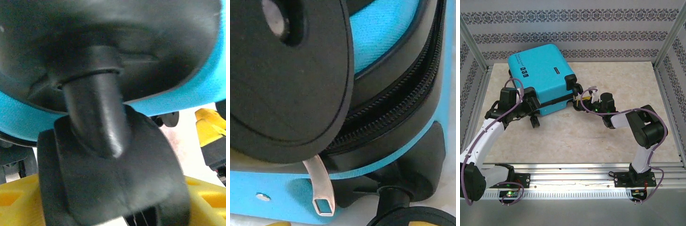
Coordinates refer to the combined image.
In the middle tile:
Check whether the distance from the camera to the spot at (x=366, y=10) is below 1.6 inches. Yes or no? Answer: No.
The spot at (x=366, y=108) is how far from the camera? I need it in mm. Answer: 106 millimeters.
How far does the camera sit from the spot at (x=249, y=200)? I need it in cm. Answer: 20 centimeters.
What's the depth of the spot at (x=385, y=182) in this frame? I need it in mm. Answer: 160 millimeters.
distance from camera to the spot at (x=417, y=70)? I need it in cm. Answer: 12 centimeters.
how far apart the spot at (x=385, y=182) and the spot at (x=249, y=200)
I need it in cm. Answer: 10 centimeters.
